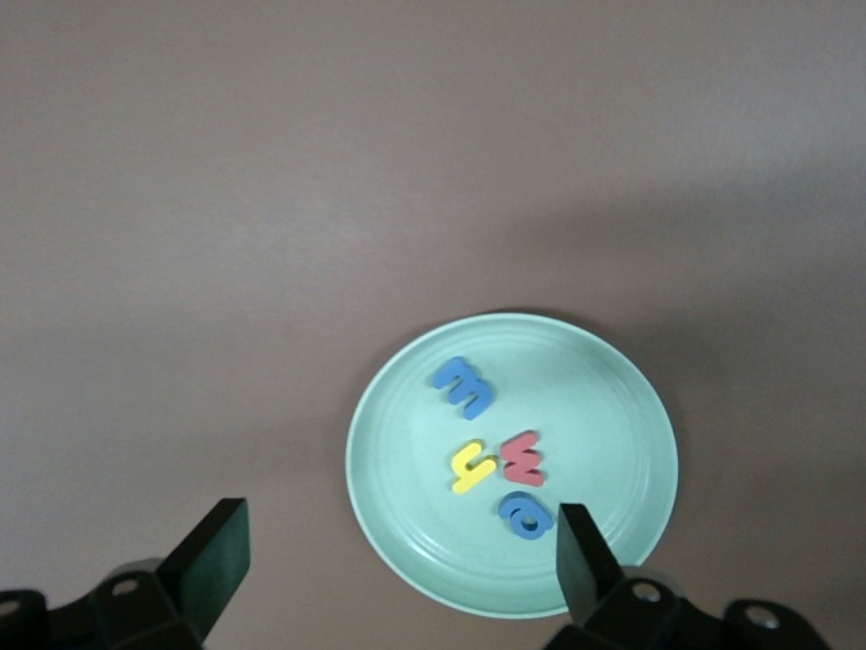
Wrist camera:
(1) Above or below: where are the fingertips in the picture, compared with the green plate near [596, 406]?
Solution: In the picture, the fingertips are below the green plate near [596, 406].
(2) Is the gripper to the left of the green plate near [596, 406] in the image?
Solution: yes
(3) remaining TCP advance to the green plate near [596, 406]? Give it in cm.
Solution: Around 16 centimeters to go.
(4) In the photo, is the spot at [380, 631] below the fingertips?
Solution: Yes.
